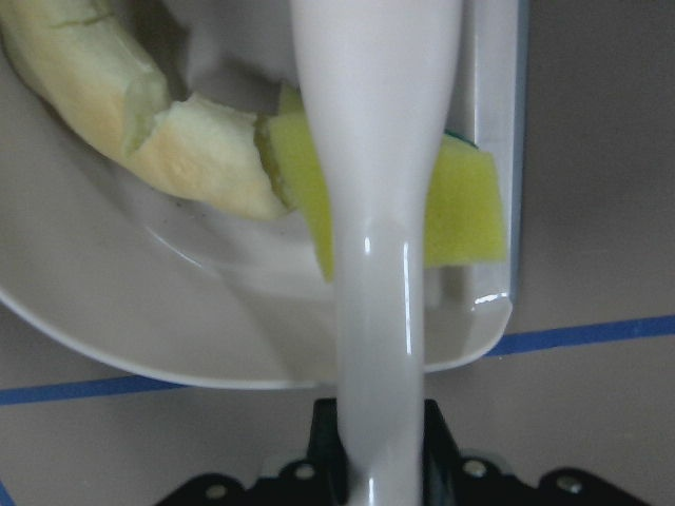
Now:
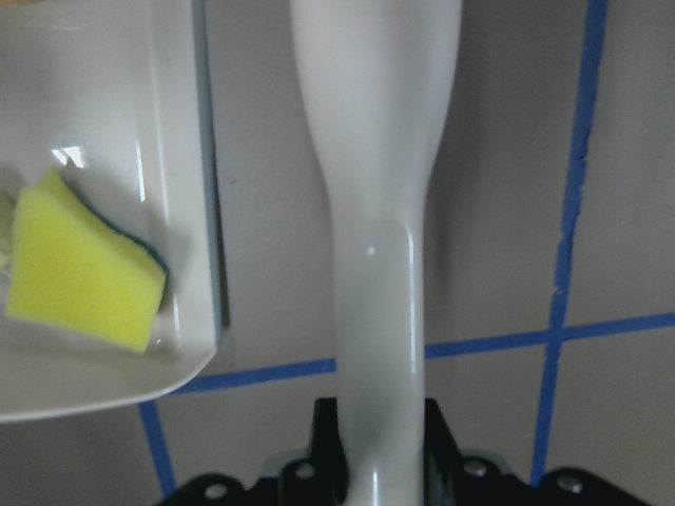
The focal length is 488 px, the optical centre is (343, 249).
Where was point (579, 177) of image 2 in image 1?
out of view
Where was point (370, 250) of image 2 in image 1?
moved
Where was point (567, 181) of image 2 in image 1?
out of view
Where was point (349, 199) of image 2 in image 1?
moved
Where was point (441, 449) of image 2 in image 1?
on the gripper
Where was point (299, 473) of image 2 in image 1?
on the gripper
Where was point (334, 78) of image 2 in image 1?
moved
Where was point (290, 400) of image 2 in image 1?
[553, 377]
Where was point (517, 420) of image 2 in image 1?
out of view
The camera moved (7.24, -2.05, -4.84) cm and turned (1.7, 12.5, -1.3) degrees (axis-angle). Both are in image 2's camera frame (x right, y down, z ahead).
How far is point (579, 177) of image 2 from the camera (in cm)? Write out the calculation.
In image 1: out of view, so can't triangulate
Depth by eye ≈ 24.4 cm
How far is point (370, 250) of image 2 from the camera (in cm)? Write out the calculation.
In image 1: it moved, so can't triangulate
Depth by eye ≈ 12.2 cm
